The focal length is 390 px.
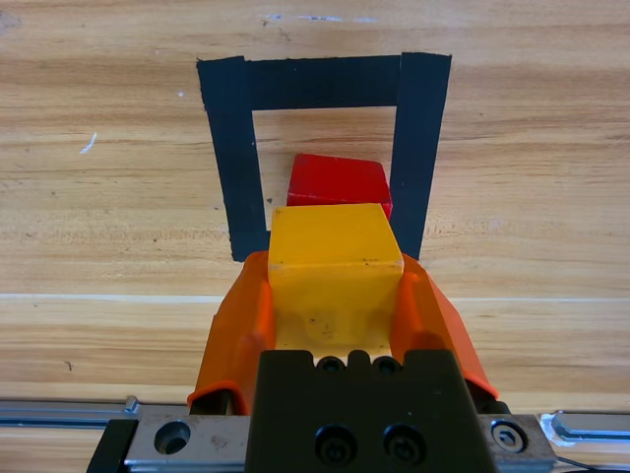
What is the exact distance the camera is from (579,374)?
262mm

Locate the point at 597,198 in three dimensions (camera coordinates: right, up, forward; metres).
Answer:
(0.136, 0.022, 0.184)

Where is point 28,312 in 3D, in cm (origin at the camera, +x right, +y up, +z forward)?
(-18.7, -4.4, 24.9)

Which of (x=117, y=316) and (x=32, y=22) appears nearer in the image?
(x=32, y=22)

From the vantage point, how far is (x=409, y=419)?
6.8 cm

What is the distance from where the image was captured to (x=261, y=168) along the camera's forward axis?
0.18 metres

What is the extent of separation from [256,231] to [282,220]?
2.82 inches

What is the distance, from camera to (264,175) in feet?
0.61

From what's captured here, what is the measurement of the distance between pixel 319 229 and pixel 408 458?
0.08m

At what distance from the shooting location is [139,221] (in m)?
0.20

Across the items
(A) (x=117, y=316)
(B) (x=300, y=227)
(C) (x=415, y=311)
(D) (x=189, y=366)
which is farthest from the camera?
(D) (x=189, y=366)

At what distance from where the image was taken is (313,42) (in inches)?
5.94

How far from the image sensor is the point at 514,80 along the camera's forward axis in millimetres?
155

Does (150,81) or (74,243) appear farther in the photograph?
(74,243)

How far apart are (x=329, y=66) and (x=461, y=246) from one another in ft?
0.37

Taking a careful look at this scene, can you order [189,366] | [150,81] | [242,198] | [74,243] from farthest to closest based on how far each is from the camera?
1. [189,366]
2. [74,243]
3. [242,198]
4. [150,81]

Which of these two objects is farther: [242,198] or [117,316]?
[117,316]

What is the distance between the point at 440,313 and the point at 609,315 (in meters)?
0.19

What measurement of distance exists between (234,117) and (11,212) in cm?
13.7

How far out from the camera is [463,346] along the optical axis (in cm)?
9.8

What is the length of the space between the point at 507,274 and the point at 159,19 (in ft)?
0.68

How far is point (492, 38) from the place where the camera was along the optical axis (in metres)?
0.15

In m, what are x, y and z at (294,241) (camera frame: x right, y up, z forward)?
(-0.007, 0.001, 0.126)
